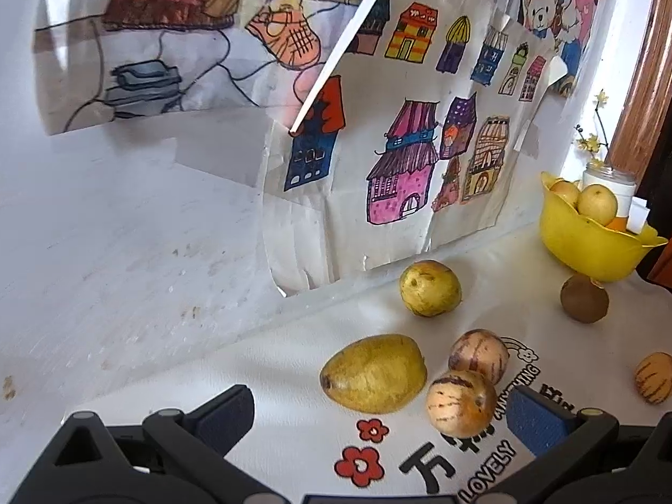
Does moving the kiwi rightward, as the camera sees it, eat into the gap between it and the yellow pear?
no
With x growing to the right, is centre_x minus the kiwi's x greater than zero?
no
If pixel size alone were used to judge real size, would that method overestimate or underestimate the kiwi relative to the yellow pear?
underestimate
